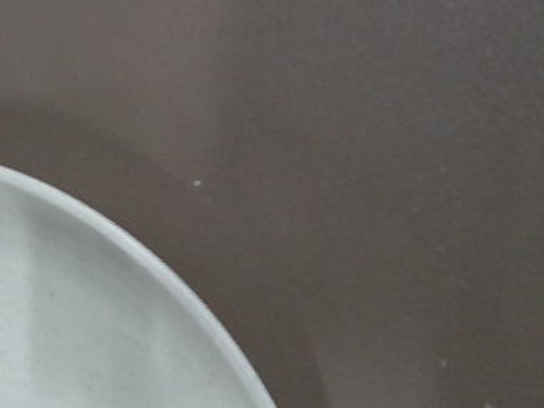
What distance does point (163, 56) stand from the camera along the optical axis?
0.580 feet

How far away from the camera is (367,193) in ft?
0.555

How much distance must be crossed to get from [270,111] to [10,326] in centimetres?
8.2

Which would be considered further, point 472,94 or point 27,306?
point 27,306

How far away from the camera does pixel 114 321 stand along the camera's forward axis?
0.587 ft

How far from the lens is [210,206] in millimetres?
177

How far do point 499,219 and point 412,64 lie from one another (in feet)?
0.122

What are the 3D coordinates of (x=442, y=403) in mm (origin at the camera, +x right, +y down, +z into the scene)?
(36, 42, 168)

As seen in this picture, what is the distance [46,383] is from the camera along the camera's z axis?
0.185 meters

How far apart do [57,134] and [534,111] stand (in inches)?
4.23

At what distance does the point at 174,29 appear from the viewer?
0.577ft

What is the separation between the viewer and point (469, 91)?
163 mm

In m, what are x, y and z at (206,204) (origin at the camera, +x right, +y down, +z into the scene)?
(-0.015, 0.000, 0.177)

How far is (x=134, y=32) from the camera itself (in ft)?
0.584

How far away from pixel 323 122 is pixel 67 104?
6.2cm

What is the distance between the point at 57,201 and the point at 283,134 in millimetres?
54

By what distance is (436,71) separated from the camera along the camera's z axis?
0.165 m

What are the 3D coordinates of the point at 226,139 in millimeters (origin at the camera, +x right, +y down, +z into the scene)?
(-10, -15, 175)

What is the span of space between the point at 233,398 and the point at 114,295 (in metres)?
0.036
